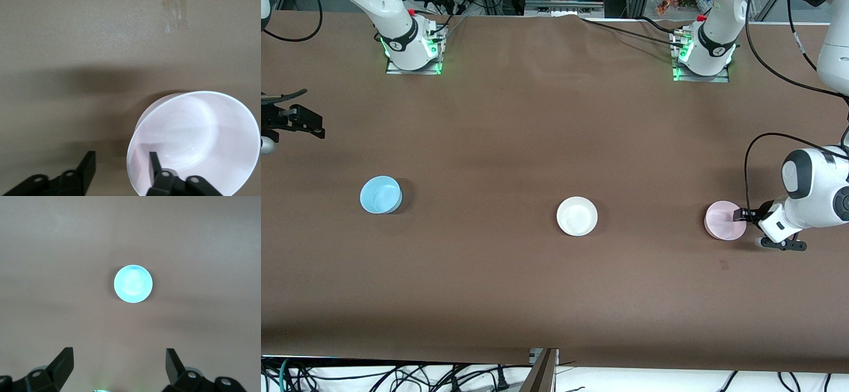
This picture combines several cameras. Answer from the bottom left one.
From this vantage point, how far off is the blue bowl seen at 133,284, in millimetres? Somewhere near 525 mm.
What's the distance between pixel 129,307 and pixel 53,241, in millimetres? Close to 327 mm.
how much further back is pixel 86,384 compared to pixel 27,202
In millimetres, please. Something like 147 mm.
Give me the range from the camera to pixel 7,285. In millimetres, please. 534 mm or so.
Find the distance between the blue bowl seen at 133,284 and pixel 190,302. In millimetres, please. About 207 mm apart.
